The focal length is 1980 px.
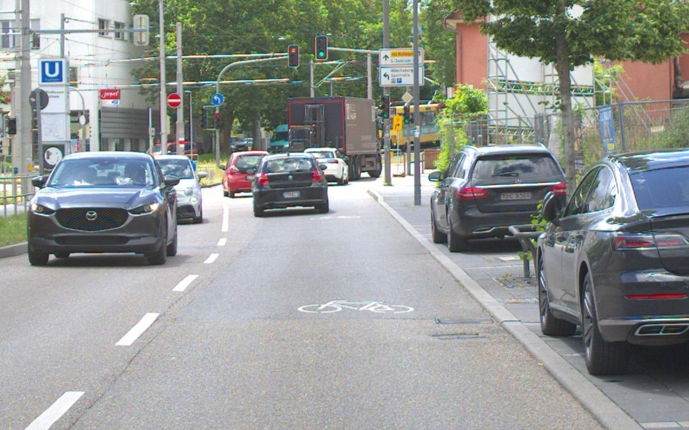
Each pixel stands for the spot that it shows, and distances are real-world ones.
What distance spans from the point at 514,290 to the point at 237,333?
15.8 ft

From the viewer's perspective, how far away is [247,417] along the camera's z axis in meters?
11.3

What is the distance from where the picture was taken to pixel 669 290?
38.2 feet

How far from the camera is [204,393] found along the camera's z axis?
488 inches

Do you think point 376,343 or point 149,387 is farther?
point 376,343

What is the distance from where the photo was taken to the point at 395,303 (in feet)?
62.5

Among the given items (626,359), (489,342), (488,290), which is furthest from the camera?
(488,290)

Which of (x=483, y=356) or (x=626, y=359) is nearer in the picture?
(x=626, y=359)

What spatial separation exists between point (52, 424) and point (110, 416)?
54 centimetres

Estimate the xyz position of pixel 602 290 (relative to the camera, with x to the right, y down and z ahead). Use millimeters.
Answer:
(1660, 479, 12731)

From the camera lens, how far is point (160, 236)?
25.9 metres

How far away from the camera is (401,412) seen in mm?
11438

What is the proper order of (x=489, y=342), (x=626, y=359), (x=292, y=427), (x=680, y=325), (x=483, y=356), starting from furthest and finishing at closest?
(x=489, y=342) → (x=483, y=356) → (x=626, y=359) → (x=680, y=325) → (x=292, y=427)

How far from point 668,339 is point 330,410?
80.9 inches

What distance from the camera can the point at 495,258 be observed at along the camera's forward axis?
1007 inches

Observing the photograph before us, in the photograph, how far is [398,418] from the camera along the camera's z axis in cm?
1125

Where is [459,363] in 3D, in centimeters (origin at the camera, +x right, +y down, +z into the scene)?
(81, 104, 1398)

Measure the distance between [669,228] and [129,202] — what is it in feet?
49.3

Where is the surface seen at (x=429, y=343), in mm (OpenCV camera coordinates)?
(655, 987, 15299)

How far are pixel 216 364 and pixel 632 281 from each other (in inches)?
134

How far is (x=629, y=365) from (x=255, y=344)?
12.4ft

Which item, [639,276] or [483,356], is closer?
[639,276]

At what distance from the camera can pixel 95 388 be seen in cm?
1255
